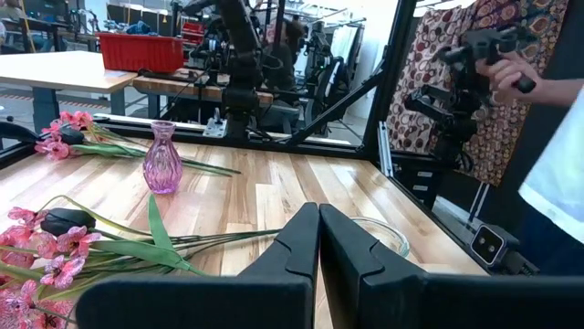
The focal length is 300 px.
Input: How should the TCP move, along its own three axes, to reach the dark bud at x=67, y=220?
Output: left by 24.6 cm, then down by 10.0 cm, then forward by 16.8 cm
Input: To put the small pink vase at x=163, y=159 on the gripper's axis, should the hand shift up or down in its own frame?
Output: down
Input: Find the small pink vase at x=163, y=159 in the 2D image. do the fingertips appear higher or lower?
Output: lower
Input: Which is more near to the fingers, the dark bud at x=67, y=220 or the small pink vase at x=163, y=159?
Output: closer: the dark bud
